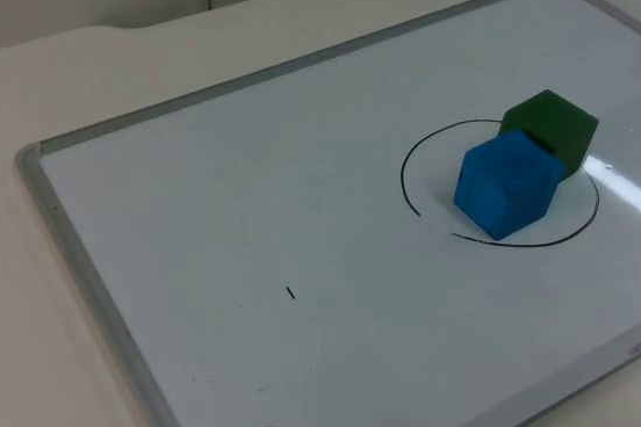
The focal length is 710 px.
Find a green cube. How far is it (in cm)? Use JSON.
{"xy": [560, 125], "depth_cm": 51.4}
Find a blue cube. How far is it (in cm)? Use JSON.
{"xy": [509, 180], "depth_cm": 48.0}
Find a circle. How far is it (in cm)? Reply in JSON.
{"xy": [431, 166], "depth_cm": 56.5}
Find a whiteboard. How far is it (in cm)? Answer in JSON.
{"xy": [268, 287], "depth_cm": 48.5}
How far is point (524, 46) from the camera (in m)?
0.677
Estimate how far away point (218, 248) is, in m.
0.507
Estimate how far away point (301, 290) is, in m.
0.483
